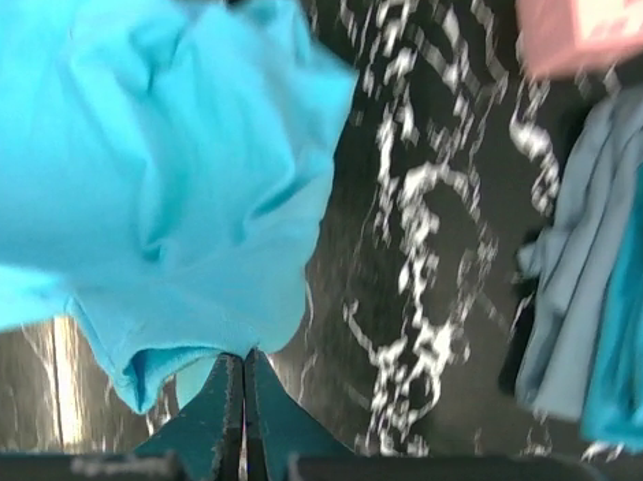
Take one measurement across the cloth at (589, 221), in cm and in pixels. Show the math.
Physical size: about 21.8 cm
Edge pixels: (525, 405), (638, 86)
Apparent size = sqrt((638 - 525)^2 + (405 - 86)^2) = 338 px
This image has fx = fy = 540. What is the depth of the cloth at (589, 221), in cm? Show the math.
Depth = focal length * physical size / apparent size = 540 * 21.8 / 338 = 34.8 cm
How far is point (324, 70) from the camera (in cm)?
32.2
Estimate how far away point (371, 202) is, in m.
0.367
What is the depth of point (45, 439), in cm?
38.4
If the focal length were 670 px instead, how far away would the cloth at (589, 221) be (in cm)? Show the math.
Depth = focal length * physical size / apparent size = 670 * 21.8 / 338 = 43.2 cm
